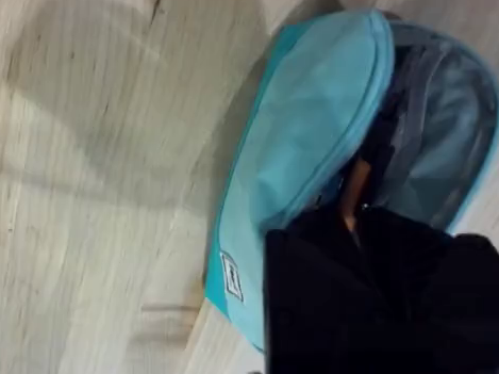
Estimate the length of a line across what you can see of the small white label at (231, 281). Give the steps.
Real size ≈ 2.5 cm
Endpoints: (226, 255), (235, 297)
Apparent size = sqrt((235 - 226)^2 + (297 - 255)^2) = 43 px
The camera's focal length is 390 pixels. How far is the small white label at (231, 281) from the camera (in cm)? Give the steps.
Distance from the camera = focal length * real size / apparent size = 390 * 2.5 / 43 = 22.7 cm
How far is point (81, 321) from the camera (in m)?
0.283
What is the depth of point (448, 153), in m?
0.220
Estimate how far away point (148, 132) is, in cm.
23.4
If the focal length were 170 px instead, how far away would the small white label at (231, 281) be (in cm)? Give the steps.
Distance from the camera = focal length * real size / apparent size = 170 * 2.5 / 43 = 9.9 cm
